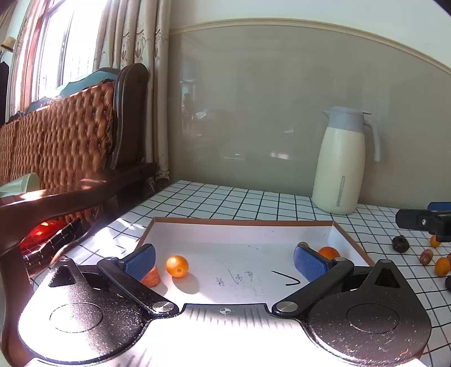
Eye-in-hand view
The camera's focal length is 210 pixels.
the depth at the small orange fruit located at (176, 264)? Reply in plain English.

The small orange fruit located at (176, 264) sits 25.8 centimeters from the camera.

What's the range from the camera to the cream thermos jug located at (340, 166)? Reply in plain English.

From the lens, the cream thermos jug located at (340, 166) is about 45.2 centimeters away.

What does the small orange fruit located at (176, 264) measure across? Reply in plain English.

A gripper closing on the small orange fruit located at (176, 264) needs an opening of about 3.0 centimeters.

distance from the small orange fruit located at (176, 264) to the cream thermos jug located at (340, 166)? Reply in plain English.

The small orange fruit located at (176, 264) and the cream thermos jug located at (340, 166) are 42.3 centimeters apart.

